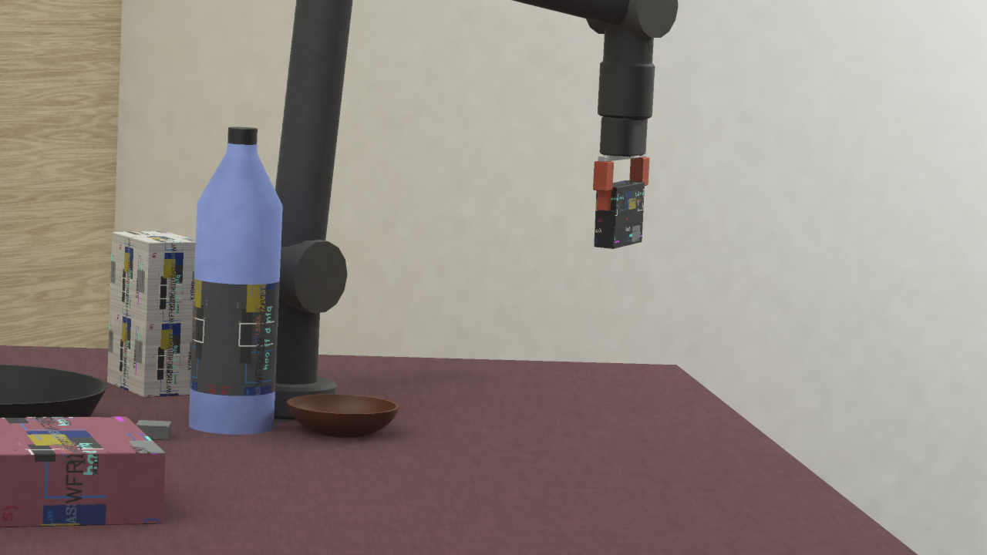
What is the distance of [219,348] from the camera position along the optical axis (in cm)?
273.3

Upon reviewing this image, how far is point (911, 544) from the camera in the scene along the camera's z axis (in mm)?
5107

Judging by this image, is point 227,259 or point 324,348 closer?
point 227,259

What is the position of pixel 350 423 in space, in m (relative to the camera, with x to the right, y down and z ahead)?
(-0.146, 0.149, 2.728)

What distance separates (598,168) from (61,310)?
3.193 m

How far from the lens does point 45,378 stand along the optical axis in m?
2.814

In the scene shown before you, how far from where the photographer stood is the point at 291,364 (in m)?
2.853

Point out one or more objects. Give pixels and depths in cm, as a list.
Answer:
- block [156,428]: 269.1 cm
- bowl [342,414]: 272.1 cm

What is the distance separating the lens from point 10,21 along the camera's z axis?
595.3 cm

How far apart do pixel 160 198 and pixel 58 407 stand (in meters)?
3.599

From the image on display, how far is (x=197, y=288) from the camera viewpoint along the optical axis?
2746mm

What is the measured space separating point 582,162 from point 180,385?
2.621 meters

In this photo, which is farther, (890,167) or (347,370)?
(890,167)

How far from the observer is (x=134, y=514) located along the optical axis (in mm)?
2304

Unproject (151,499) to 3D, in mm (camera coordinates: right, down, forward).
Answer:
(-294, 191, 2307)

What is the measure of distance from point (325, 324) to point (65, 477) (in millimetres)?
3653

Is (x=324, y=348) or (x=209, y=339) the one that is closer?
(x=209, y=339)

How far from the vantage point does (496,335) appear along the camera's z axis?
5.655 meters
